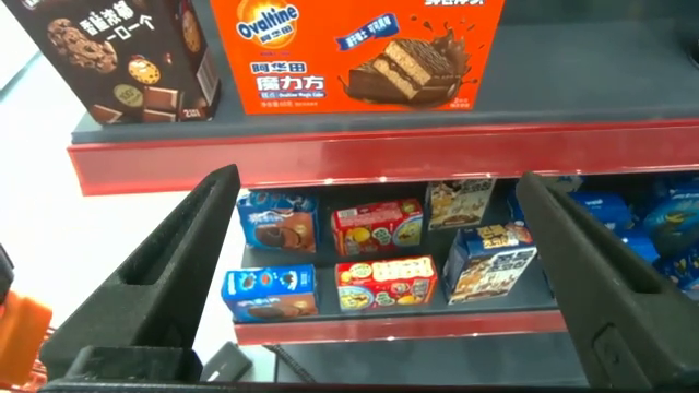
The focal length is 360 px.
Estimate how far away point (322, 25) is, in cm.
21.7
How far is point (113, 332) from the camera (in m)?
0.068
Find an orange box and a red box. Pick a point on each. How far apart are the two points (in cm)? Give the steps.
Orange box: pixel (387, 55), depth ≈ 23.2 cm
Red box: pixel (397, 282), depth ≈ 54.2 cm
Offset in the image plane ≈ 22.5 cm
Depth offset = 54.2 - 23.2 = 31.0 cm
Total distance = √(offset in the image plane² + depth offset²) = √(22.5² + 31.0²) = 38.3 cm
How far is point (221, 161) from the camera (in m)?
0.268
